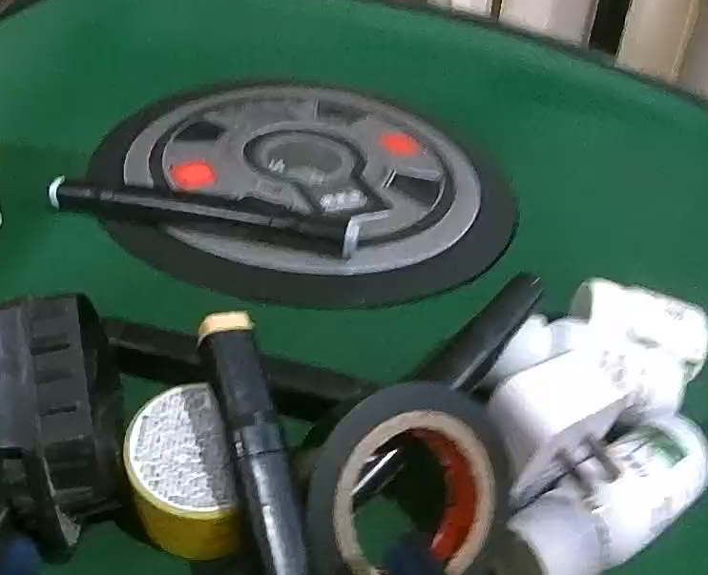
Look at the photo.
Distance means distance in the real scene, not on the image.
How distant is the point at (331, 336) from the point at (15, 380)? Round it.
13 cm
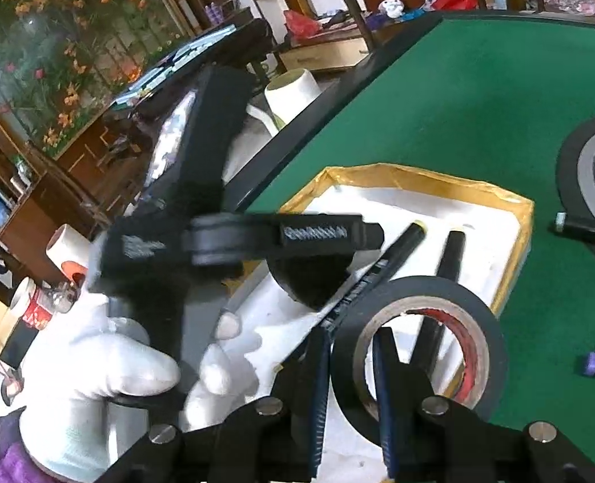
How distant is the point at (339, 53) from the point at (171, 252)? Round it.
241 cm
